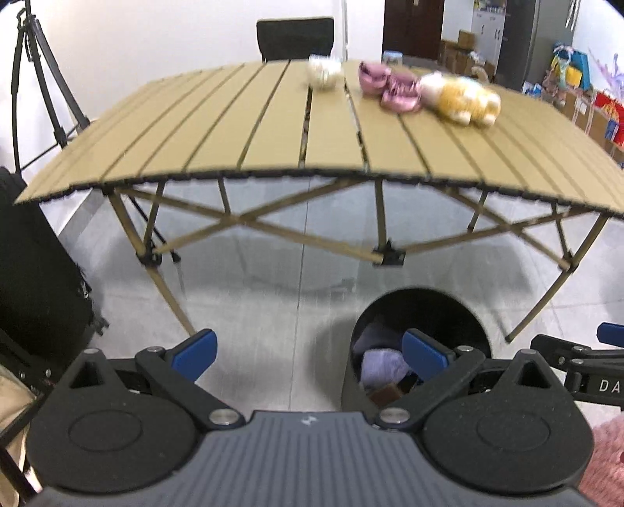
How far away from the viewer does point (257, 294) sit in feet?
2.46

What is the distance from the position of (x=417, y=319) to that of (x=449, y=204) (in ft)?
2.19

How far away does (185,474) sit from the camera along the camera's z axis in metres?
0.04

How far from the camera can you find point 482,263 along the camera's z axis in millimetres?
799

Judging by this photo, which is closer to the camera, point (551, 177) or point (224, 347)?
point (551, 177)

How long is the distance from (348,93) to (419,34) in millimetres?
3927

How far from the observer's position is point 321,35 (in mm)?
1032

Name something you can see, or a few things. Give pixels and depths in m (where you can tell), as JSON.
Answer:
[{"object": "bin", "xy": [421, 311], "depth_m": 0.460}, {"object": "yellow plush toy", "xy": [460, 98], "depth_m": 0.295}, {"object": "tripod", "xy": [35, 77]}, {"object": "tan slatted table", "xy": [273, 129], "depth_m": 0.305}, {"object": "black case", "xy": [35, 273]}, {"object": "black chair", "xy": [295, 39], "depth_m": 1.048}]

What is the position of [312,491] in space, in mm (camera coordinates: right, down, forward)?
(0, 39, 38)

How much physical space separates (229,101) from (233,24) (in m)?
1.54

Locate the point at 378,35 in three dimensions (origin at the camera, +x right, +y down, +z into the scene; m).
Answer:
(0.411, -1.364, 1.341)

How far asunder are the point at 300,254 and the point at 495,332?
0.59m

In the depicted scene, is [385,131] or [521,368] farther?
[385,131]

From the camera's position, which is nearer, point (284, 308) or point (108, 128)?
point (108, 128)

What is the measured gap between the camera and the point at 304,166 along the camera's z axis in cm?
24.8

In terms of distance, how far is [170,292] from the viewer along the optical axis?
0.52 meters

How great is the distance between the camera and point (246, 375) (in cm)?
60.7

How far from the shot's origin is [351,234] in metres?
0.88
